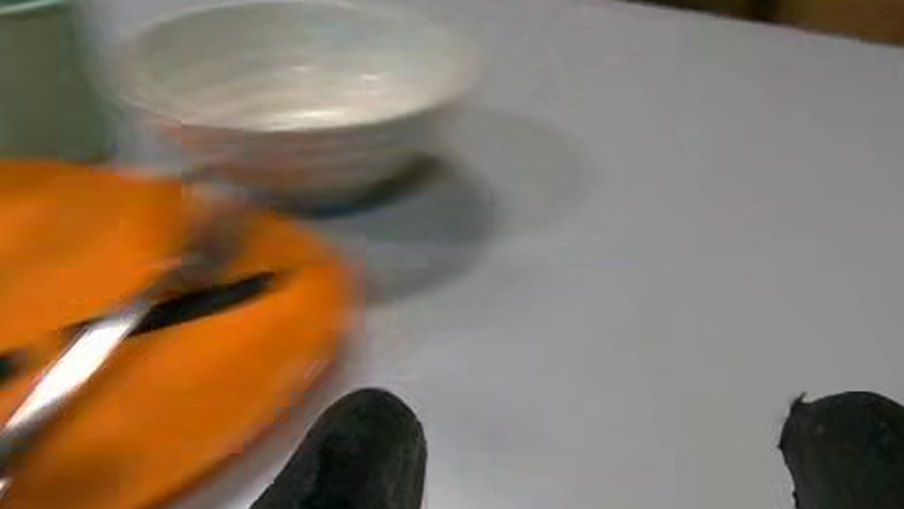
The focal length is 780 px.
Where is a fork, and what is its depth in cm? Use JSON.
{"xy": [51, 403], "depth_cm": 25.5}
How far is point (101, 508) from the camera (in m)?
0.227
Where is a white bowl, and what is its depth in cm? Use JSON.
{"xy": [292, 91], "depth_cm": 40.8}
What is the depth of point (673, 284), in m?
0.343
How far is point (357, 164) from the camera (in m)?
0.331
